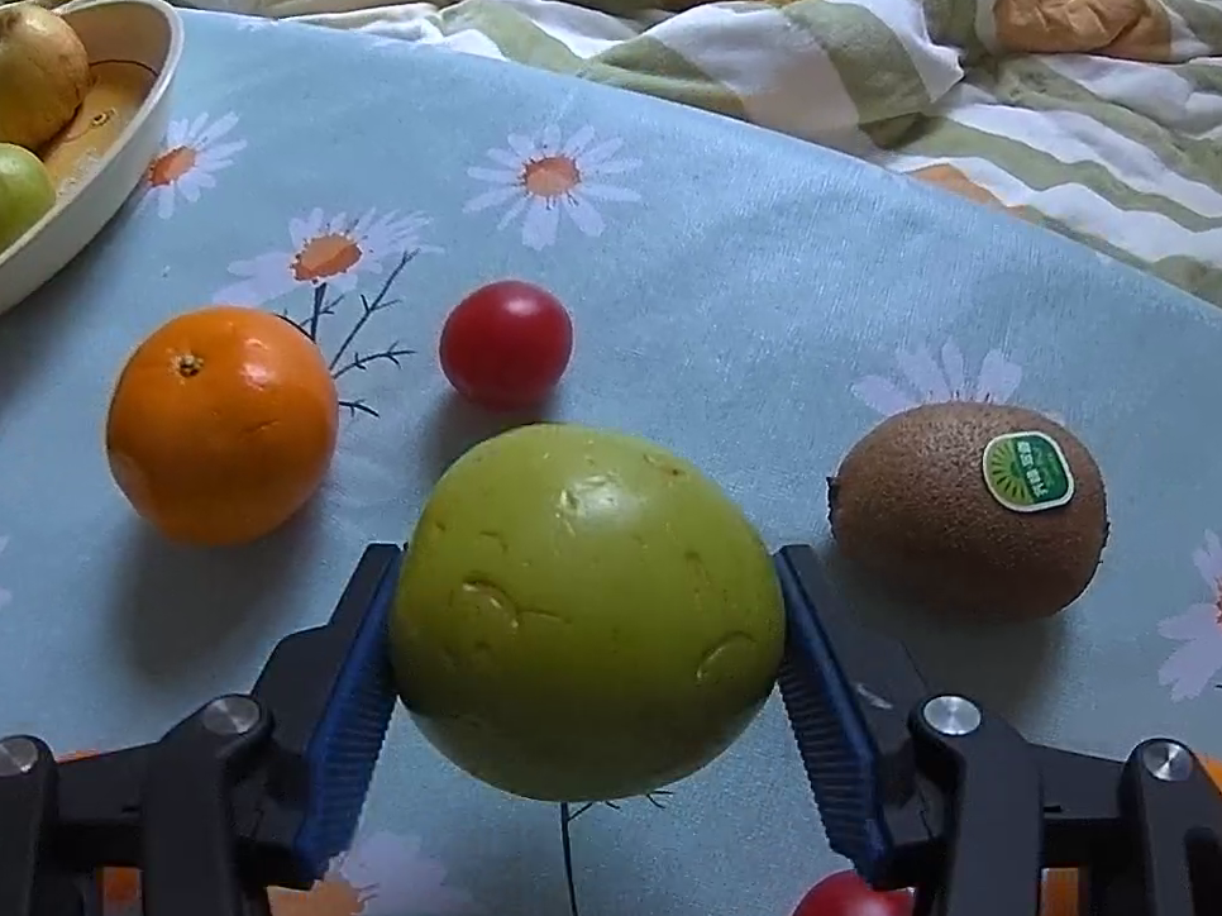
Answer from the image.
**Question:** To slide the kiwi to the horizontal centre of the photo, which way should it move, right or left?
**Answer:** left

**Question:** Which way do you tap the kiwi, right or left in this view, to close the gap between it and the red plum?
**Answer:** left

